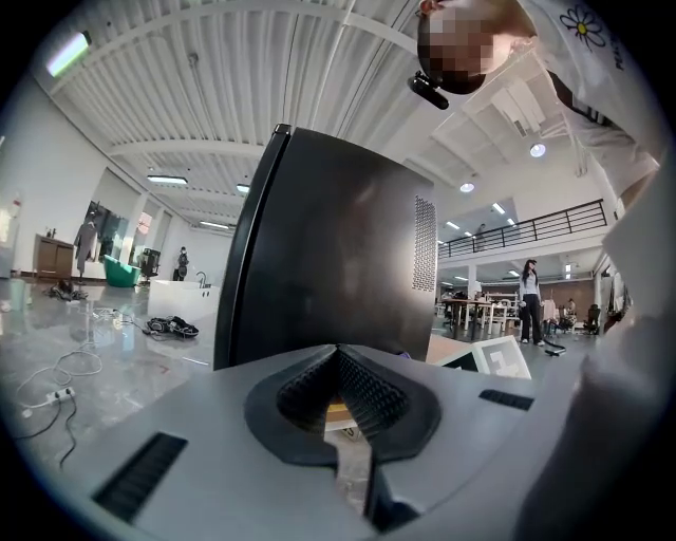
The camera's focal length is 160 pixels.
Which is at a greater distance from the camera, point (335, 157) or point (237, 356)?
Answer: point (335, 157)
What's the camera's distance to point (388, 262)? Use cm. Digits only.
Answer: 27.3
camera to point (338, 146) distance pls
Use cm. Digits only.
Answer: 27.4
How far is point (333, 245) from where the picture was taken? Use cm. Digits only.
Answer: 24.6
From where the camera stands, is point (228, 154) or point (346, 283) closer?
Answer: point (346, 283)
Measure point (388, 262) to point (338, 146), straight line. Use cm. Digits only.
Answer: 24.9
